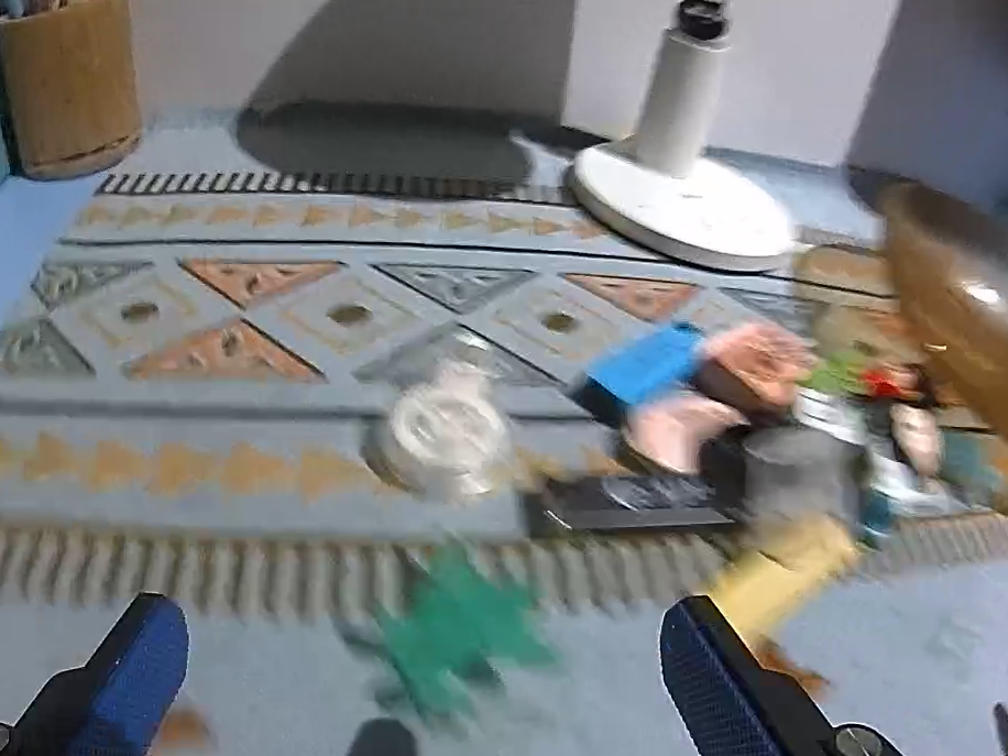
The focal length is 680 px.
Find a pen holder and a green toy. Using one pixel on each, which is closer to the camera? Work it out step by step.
Pen holder: at (67, 63), depth ≈ 34.1 cm
Green toy: at (464, 624), depth ≈ 18.9 cm
Comparison: 18.9 < 34.1
Closer: green toy
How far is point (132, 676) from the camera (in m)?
0.09
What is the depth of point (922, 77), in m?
0.42
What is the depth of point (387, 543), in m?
0.22
